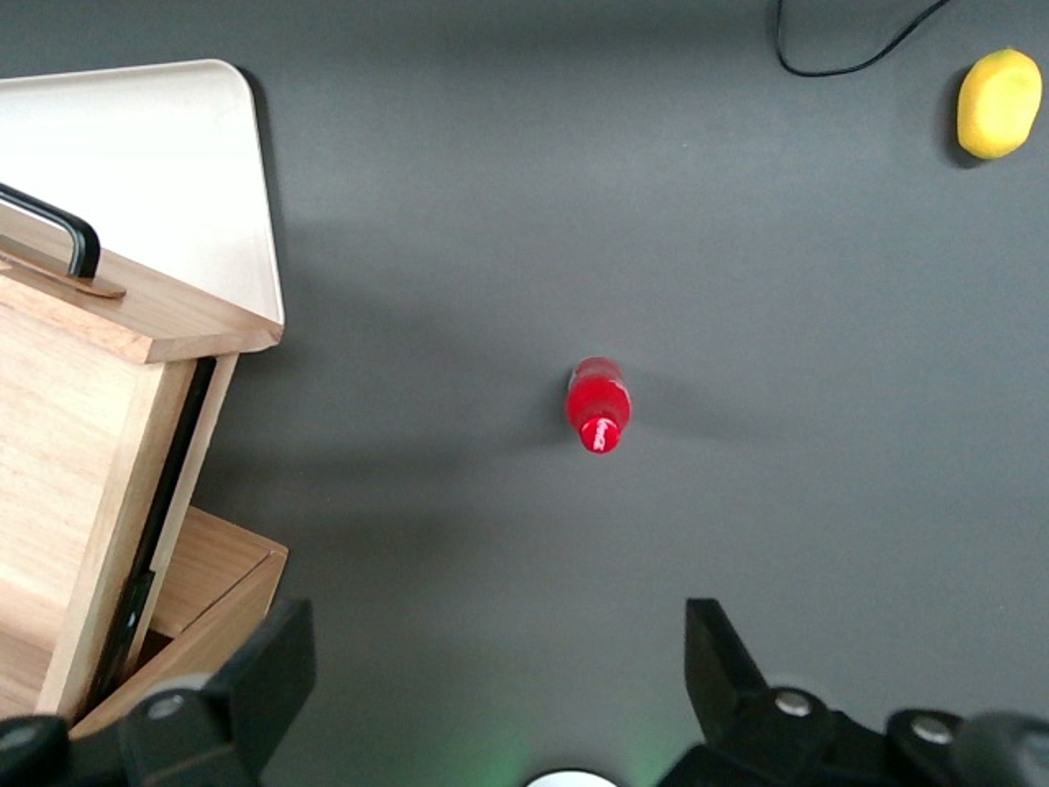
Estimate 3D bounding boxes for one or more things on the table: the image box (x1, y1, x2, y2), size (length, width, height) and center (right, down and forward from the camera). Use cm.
1. red bottle: [565, 357, 631, 454], [4.7, 3.8, 19.2], [5.9, 0.0, 52.2] cm

